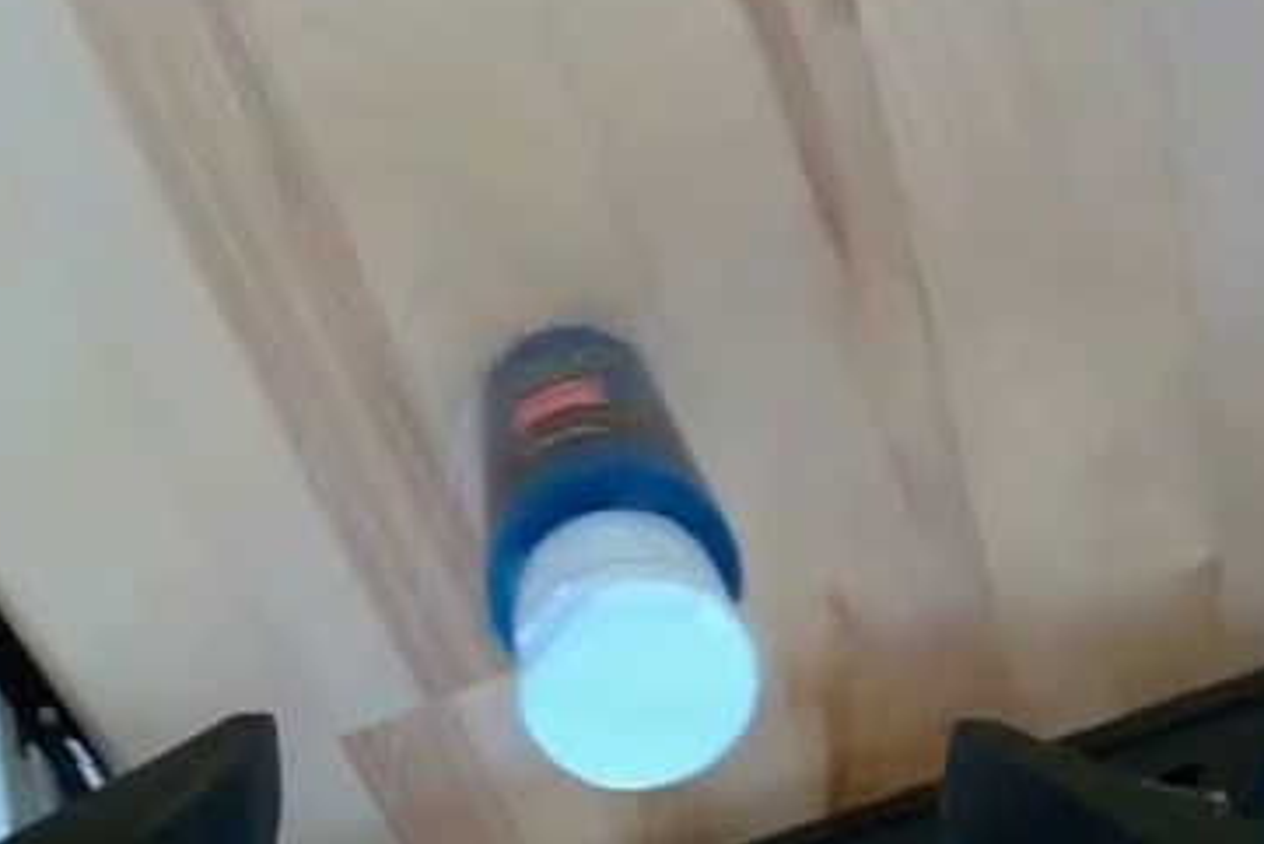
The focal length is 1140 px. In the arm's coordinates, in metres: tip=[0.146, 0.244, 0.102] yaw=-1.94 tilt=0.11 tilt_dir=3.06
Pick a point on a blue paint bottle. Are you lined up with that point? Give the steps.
Blue paint bottle: pixel (614, 562)
Going straight down, the gripper lands at: (614, 680)
Gap right in the picture ≈ 0.000 m
Gap up in the picture ≈ 0.010 m
Picture right, in the arm's axes = (cos(yaw), sin(yaw)) = (cos(-1.94), sin(-1.94)) = (-0.361, -0.933)
Picture up, in the arm's axes = (-sin(yaw), cos(yaw)) = (0.933, -0.361)
Move = gap right * picture right + gap up * picture up = 0.000 * (-0.361, -0.933) + 0.010 * (0.933, -0.361) = (0.009, -0.004) m
Target = tip + move = (0.146, 0.244) + (0.009, -0.004) = (0.155, 0.240) m
Length of the move = sqrt(0.009^2 + (-0.004)^2) = 0.010 m
Lined up (within 0.02 m)? 0.010 < 0.02, so yes
